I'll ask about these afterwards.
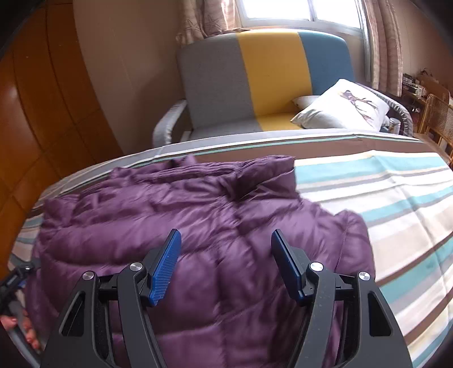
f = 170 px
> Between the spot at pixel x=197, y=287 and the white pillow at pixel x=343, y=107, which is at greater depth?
the white pillow at pixel x=343, y=107
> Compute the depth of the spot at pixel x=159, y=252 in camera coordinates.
0.089 metres
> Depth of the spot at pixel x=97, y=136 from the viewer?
1.167 metres
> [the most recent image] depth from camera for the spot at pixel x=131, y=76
1.031 metres
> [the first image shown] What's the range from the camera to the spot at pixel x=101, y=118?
1.206 metres
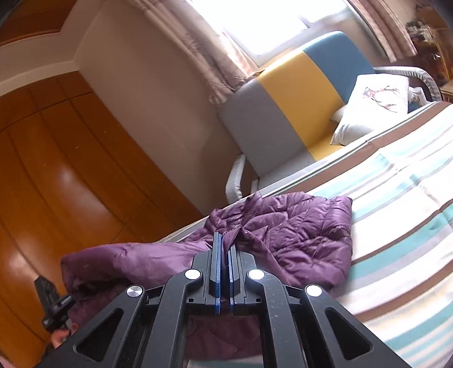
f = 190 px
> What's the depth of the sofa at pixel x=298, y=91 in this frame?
0.946 metres
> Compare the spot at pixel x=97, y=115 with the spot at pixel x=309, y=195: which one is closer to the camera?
the spot at pixel x=309, y=195
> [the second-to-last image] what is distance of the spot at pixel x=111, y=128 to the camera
1.349 metres
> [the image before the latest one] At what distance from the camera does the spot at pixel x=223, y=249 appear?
0.126 metres
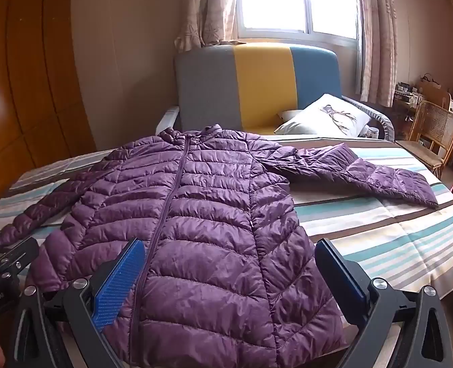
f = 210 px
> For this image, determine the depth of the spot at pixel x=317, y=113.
0.889 metres
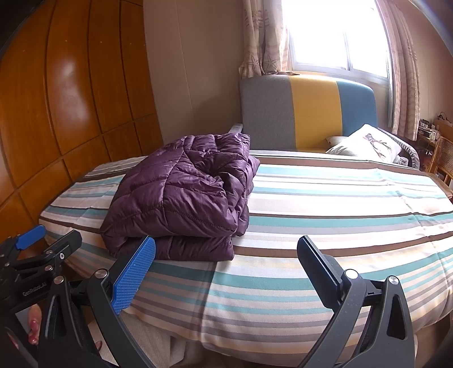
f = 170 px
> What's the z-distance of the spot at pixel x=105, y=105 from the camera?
0.990 metres
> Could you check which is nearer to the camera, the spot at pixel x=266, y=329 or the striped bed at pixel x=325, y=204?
the spot at pixel x=266, y=329
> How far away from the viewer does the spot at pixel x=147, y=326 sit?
0.132 metres
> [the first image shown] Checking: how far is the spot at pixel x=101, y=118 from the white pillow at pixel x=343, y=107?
1.765 metres
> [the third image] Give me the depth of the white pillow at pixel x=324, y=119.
0.851 metres
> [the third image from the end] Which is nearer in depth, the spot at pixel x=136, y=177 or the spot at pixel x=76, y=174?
the spot at pixel x=76, y=174
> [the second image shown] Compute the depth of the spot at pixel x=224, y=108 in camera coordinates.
1.167 metres
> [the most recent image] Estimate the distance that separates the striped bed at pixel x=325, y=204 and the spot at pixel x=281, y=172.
0.136 metres
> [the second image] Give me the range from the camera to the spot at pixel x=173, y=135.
1.616 metres
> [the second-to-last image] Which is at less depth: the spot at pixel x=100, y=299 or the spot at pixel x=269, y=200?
the spot at pixel x=100, y=299
